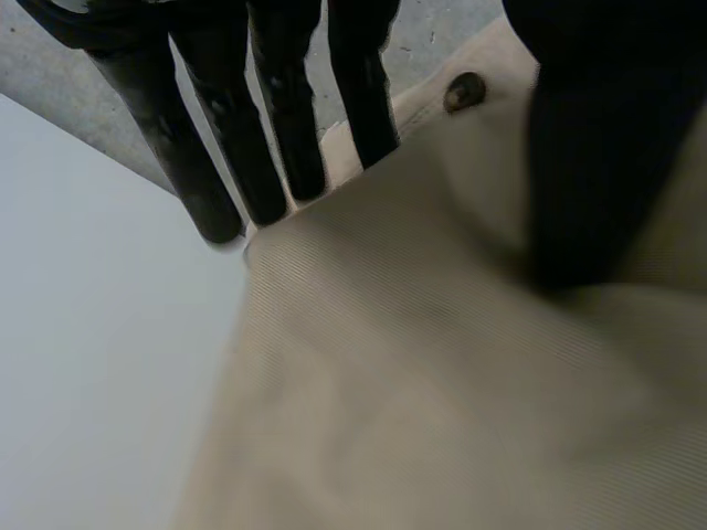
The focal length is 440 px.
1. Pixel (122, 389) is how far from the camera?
~44.6 cm
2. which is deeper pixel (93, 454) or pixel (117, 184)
Pixel (117, 184)
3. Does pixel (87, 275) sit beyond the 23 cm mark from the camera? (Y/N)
Y
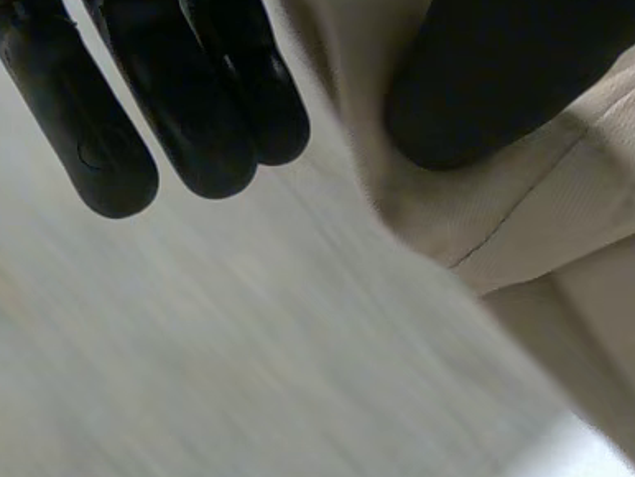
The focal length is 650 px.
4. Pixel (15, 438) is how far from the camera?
~49.0 cm
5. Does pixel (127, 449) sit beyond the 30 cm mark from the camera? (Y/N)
Y
